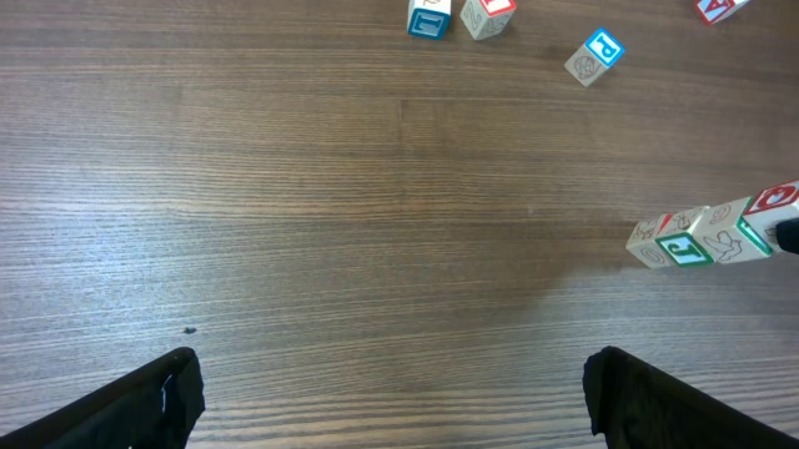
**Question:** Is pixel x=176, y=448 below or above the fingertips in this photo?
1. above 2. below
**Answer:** 2

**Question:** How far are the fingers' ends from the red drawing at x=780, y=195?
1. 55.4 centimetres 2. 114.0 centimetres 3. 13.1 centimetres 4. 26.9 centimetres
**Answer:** 4

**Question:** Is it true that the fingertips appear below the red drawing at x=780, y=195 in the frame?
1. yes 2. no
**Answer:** 1

